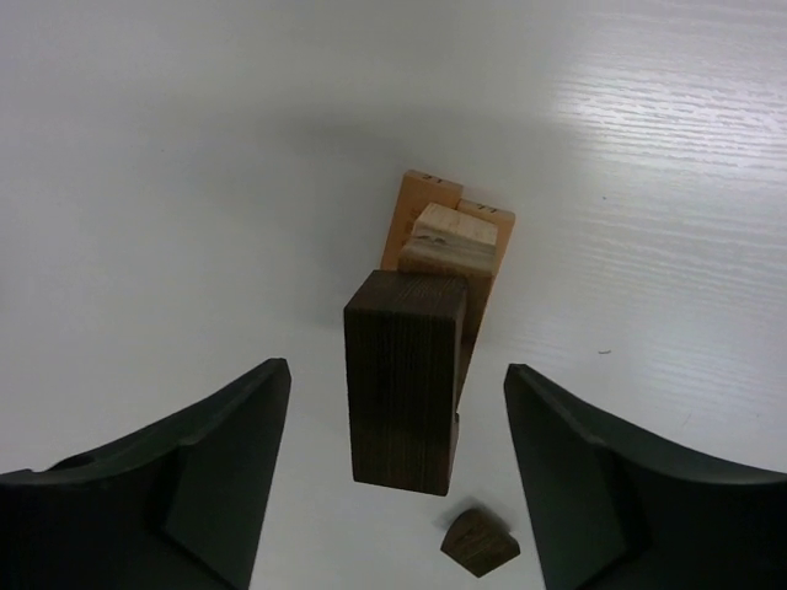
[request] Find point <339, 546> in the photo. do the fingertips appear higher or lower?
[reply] Higher.
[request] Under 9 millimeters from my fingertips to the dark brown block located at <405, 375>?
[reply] No.
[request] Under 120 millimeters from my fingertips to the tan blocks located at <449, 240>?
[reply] Yes.
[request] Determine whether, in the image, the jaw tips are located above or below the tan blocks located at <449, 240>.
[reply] Below.
